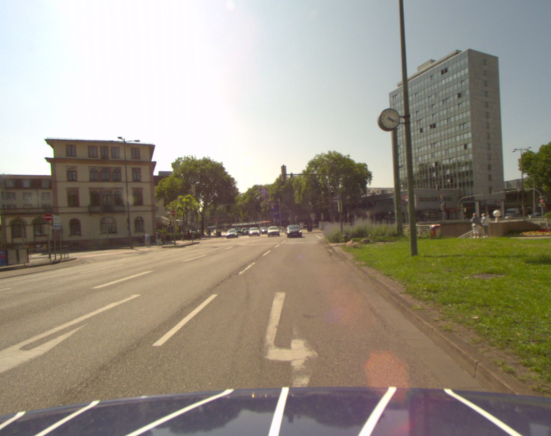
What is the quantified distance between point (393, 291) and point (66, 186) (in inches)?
2083

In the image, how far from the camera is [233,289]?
8.30 m

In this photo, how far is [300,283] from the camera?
28.6 ft

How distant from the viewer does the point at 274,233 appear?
44.5 meters

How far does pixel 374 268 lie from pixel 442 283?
9.43 feet

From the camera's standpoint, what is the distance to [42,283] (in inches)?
456

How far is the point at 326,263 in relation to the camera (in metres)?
12.8

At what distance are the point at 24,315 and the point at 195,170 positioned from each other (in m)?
69.6

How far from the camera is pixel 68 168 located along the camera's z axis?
47.8 metres

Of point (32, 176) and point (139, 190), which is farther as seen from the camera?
point (32, 176)

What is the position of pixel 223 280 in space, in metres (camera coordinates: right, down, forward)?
(-1.54, 1.89, 9.50)

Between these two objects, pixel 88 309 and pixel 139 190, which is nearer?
pixel 88 309

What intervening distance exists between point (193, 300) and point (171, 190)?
6792cm

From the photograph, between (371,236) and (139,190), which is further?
(139,190)

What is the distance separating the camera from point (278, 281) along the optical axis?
9.19m

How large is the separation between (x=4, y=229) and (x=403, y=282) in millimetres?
55087

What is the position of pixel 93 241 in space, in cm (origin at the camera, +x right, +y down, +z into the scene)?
(-2715, 352, 4829)

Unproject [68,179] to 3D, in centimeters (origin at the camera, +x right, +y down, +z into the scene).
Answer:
(-3018, -557, 4783)

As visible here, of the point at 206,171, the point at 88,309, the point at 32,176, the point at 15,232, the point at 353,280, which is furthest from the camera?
the point at 32,176

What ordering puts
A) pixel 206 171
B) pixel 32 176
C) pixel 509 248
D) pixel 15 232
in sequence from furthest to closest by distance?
pixel 32 176 → pixel 206 171 → pixel 15 232 → pixel 509 248

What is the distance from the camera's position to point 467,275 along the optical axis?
7.23 m

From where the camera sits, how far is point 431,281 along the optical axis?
724cm

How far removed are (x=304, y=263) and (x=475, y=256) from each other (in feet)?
20.4
